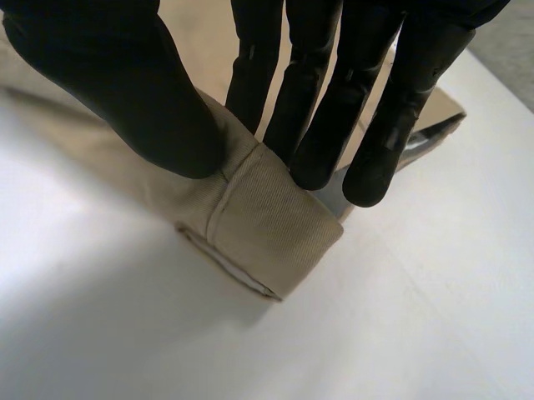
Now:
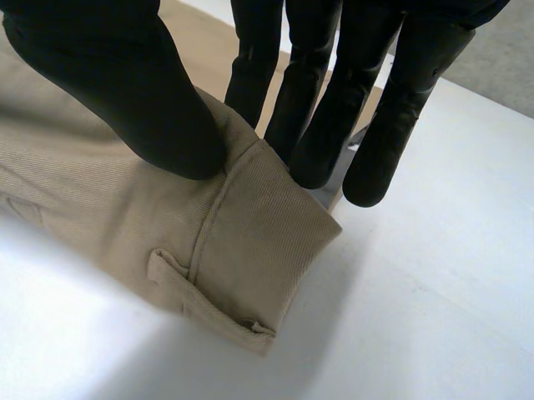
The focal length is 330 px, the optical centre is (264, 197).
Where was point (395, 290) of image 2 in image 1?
[393, 283]
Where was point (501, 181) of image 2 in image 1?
[526, 219]
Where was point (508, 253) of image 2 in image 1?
[502, 285]
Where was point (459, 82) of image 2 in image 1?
[529, 105]
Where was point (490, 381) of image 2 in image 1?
[442, 377]
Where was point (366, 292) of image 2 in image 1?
[368, 277]
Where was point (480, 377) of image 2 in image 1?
[435, 371]
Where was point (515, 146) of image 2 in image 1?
out of view
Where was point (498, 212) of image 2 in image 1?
[510, 247]
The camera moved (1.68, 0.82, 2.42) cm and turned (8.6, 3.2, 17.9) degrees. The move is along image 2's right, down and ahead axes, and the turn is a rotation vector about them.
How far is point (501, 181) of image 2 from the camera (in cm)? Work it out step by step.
In image 1: (526, 219)
Lens distortion: small
Corrected for the turn = (526, 219) rotated by (-8.6, -3.2, -17.9) degrees = (500, 190)
Parallax in y = 190 − 181 = 9 px, too small to triangulate
Depth by eye ≈ 33.9 cm
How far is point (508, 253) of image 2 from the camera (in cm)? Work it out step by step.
In image 1: (502, 285)
Lens distortion: small
Corrected for the turn = (502, 285) rotated by (-8.6, -3.2, -17.9) degrees = (505, 259)
Parallax in y = 259 − 253 = 6 px, too small to triangulate
Depth by eye ≈ 24.7 cm
